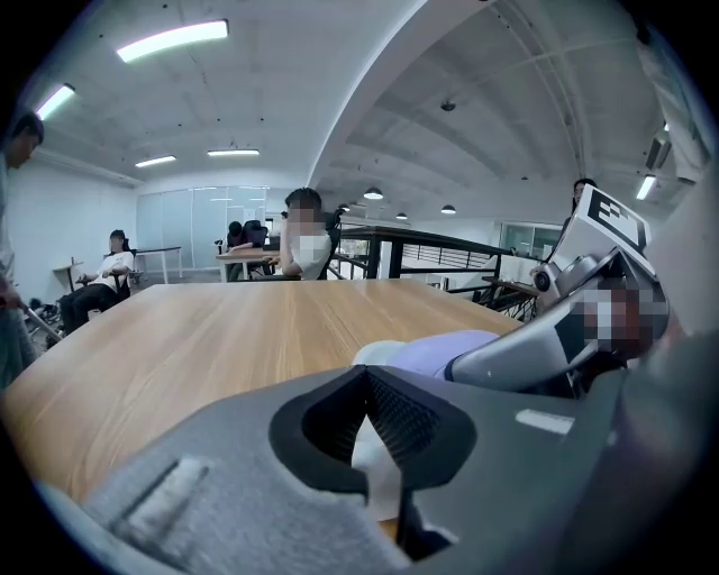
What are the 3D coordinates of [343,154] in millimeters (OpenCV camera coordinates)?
(-553, -3758, 4256)

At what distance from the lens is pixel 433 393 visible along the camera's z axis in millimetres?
64

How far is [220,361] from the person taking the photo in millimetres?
201

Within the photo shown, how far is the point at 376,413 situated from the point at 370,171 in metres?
6.41

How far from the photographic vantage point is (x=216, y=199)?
139.54 inches

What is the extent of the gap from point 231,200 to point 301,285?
5213 millimetres

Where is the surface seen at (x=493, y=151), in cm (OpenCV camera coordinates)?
(343.4, -343.1, 305.7)

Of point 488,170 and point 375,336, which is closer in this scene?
point 375,336

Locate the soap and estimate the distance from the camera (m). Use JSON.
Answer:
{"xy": [445, 345], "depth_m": 0.098}

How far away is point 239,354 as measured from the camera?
22.6cm

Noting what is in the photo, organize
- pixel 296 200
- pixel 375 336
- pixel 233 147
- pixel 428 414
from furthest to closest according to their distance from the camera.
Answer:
pixel 233 147 → pixel 296 200 → pixel 375 336 → pixel 428 414

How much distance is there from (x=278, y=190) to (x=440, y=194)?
19.586 feet

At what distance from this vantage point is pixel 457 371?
0.244 ft

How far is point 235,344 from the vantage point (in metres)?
0.25

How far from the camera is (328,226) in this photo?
1149 mm

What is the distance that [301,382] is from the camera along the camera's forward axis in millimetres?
76

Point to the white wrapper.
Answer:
(375, 478)

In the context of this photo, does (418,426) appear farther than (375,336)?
No

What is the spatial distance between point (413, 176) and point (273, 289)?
650.0 centimetres
